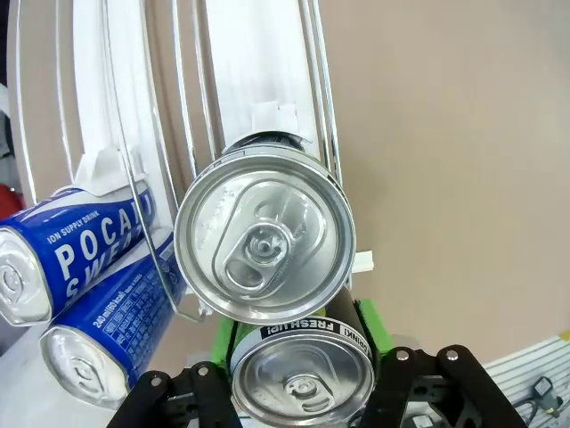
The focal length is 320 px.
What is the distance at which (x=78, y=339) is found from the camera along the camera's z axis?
4.39 inches

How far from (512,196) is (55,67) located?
1.365 ft

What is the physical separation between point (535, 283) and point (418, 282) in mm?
150

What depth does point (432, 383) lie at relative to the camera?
0.09m

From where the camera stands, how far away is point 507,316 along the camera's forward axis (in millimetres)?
283

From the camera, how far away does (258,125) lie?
0.21 m

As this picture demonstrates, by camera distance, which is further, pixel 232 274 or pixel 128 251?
pixel 128 251

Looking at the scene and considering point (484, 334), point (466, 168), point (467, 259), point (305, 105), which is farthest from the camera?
point (484, 334)

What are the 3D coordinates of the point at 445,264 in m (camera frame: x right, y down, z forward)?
(0.135, 0.029, 0.260)

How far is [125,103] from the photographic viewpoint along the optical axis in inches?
8.14

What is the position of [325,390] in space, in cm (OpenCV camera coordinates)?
(1.3, 5.9, 10.8)

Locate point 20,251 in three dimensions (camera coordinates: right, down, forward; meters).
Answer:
(-0.112, 0.008, 0.100)

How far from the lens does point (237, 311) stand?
103mm

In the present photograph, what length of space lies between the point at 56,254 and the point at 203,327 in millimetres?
180

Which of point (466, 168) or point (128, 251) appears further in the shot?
point (466, 168)

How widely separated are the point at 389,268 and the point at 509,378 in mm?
507

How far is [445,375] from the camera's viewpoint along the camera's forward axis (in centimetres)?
9.1

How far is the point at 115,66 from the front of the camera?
0.649ft

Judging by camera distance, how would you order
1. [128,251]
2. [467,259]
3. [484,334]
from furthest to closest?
[484,334] > [467,259] > [128,251]

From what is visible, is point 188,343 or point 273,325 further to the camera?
point 188,343

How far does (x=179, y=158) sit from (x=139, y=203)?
48 millimetres

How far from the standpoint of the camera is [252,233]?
98mm

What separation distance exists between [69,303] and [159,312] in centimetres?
5.3
